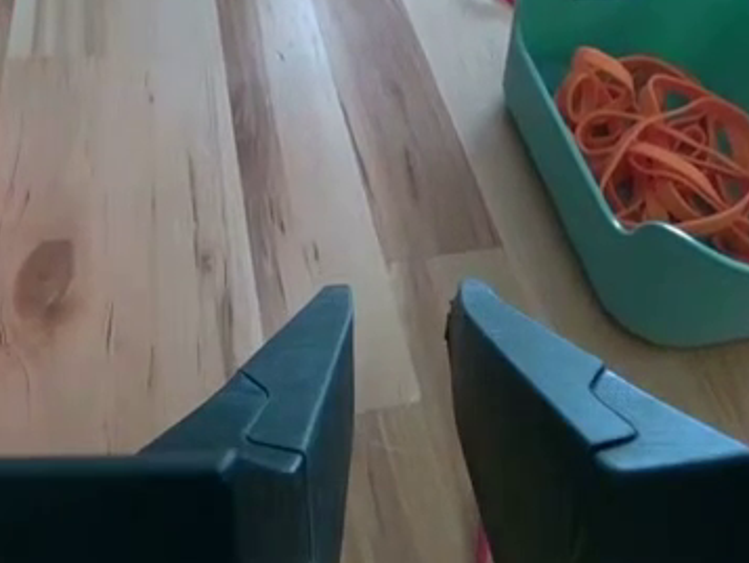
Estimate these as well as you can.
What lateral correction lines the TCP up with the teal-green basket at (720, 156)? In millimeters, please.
It comes to 121 mm right.
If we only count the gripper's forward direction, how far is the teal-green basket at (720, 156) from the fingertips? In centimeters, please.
About 13.2 cm.
